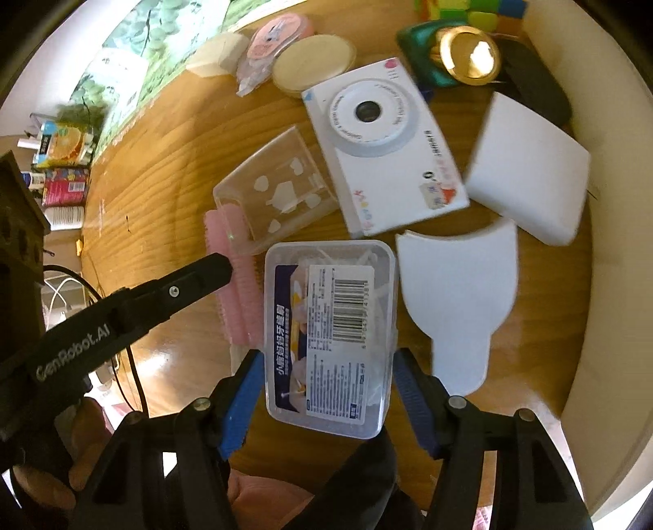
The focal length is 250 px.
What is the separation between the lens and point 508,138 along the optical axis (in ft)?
0.229

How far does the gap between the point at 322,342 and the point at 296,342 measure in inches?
0.47

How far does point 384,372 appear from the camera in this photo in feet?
0.318

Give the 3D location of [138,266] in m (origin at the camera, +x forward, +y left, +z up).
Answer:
(0.209, 0.204, 0.023)

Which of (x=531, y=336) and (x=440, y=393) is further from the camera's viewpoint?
(x=531, y=336)

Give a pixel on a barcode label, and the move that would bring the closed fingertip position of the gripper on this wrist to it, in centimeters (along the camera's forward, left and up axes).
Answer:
(331, 330), offset (-2.6, 0.1, 1.9)

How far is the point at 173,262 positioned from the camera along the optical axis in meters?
0.185

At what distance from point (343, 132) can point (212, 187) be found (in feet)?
0.361

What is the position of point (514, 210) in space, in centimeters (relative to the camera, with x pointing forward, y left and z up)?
(8.0, -7.6, 3.2)

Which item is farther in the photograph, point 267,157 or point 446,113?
point 267,157

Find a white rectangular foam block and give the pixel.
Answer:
(527,171)

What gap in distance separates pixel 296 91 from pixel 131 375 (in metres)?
0.399

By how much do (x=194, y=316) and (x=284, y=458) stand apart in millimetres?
146

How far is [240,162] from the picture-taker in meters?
0.147

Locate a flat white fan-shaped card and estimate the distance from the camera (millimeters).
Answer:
(457,294), 98 millimeters

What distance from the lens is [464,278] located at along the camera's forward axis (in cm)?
9.5

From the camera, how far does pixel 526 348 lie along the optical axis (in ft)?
0.354

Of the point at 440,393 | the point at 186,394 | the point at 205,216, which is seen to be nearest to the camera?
the point at 440,393

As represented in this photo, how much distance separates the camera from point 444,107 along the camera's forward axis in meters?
0.101

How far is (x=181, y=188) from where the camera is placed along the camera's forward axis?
0.170m
